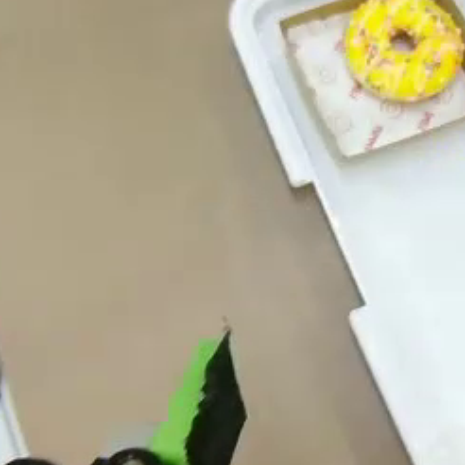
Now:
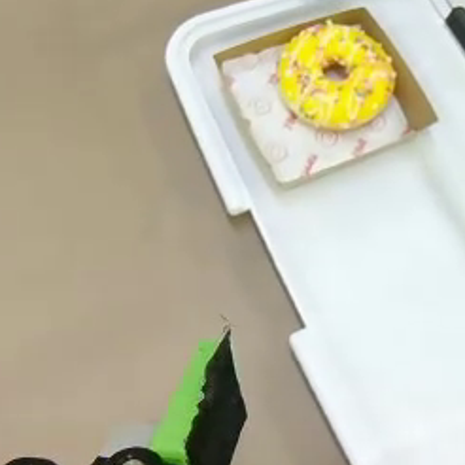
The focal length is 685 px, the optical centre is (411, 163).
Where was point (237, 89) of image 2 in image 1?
[302, 56]
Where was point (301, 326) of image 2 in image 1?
[361, 303]
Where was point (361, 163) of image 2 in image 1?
[427, 138]
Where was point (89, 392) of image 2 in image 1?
[143, 362]
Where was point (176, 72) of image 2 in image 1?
[240, 37]
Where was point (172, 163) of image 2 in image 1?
[234, 130]
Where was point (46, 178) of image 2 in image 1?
[103, 143]
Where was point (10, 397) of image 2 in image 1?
[62, 366]
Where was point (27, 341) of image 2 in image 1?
[80, 309]
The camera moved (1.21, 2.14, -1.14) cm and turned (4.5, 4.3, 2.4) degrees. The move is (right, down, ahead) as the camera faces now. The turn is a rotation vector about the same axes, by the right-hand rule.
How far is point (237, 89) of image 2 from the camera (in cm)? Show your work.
Same point in image 1: (302, 56)
Lens distortion: small
With the camera's turn undone = (302, 56) rotated by (-4.5, -4.3, -2.4) degrees = (246, 115)
Parallax in y = 115 - 89 = 26 px
Pixels from centre = 115 - 163 = -48 px
Depth = (focal length * move down - pixels from centre * move ahead) / parallax = (685 * 2.14 - (-48) * (-1.14)) / 26 = (1465.9 - 54.72) / 26 = 1411.18 / 26 = 54.3 cm
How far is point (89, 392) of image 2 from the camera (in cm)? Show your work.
Same point in image 1: (143, 362)
Lens distortion: too large to triangulate
Estimated depth ≈ 42.5 cm
